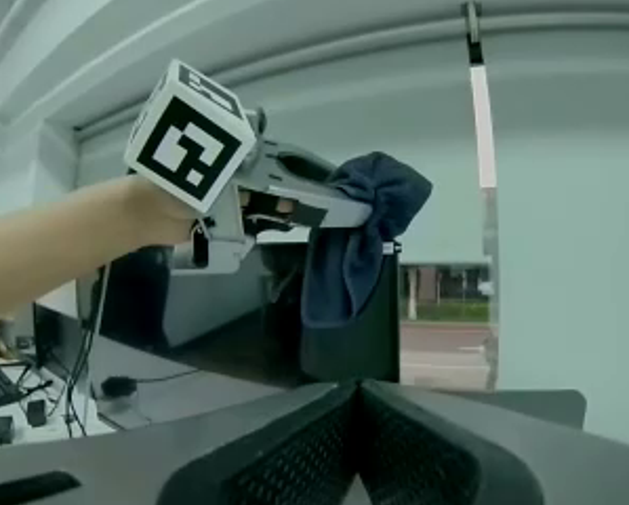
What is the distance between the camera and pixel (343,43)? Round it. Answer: 30 inches.
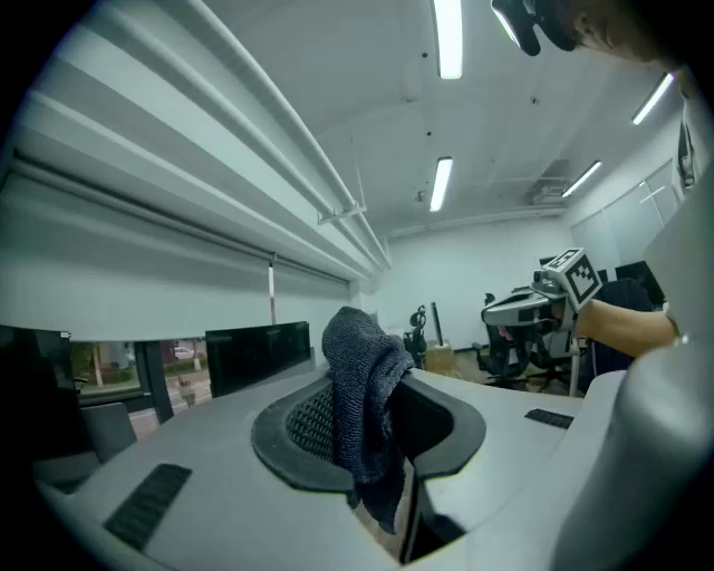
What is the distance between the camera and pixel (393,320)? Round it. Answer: 141 inches.
